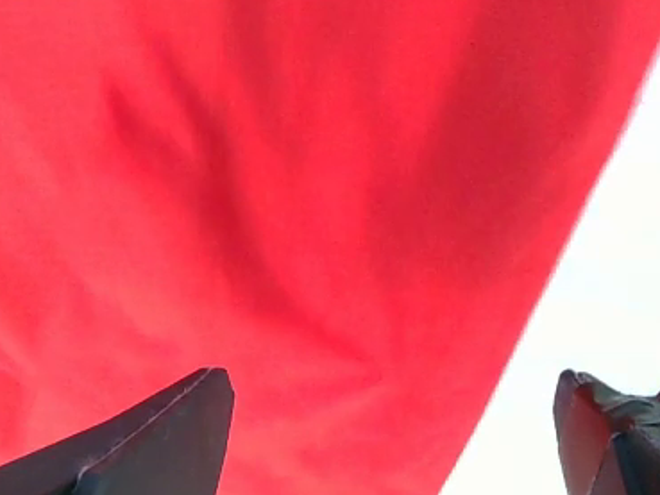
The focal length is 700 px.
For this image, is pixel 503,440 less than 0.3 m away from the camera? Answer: Yes
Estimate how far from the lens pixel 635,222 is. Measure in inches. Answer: ~6.8 in
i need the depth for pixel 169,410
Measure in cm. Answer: ~11.5 cm
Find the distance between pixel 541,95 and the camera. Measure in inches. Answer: ~6.4 in
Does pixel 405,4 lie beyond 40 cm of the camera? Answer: No
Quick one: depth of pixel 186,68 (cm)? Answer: ~17.2 cm
